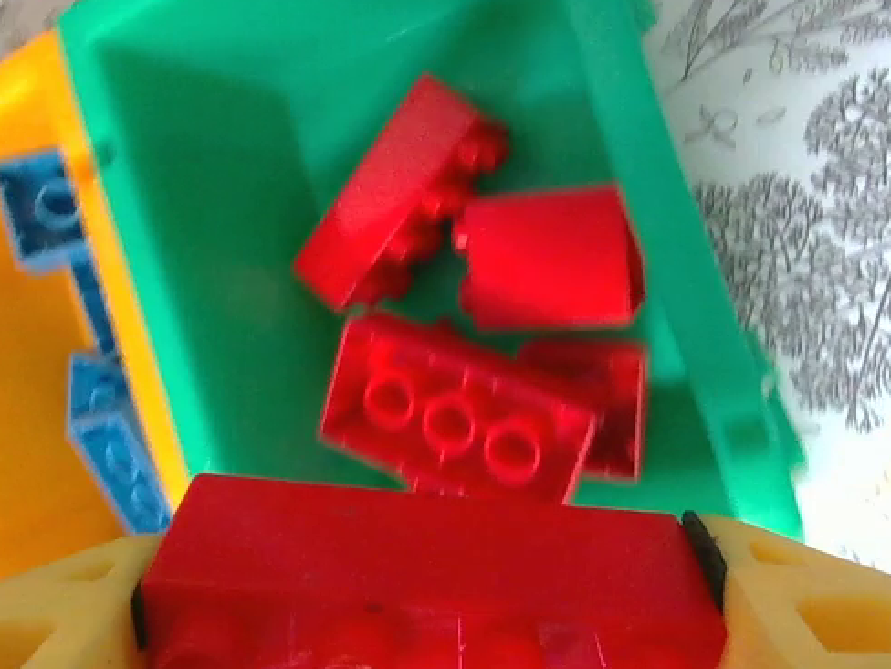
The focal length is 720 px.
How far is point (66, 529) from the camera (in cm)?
25.2
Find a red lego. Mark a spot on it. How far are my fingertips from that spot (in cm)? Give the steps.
Where the fingertips would meet: at (421, 565), depth: about 9.3 cm
Red lego: at (426, 615), depth: about 7.7 cm
Ahead = object depth - fingertip depth = 7.7 - 9.3 = -1.6 cm
Right of the fingertips: about 0.0 cm
Down from the fingertips: about -0.1 cm
Total distance = sqrt(ahead^2 + right^2 + down^2) = sqrt((-1.6)^2 + 0.0^2 + (-0.1)^2) = 1.6 cm
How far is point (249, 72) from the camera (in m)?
0.198
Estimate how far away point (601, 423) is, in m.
0.174
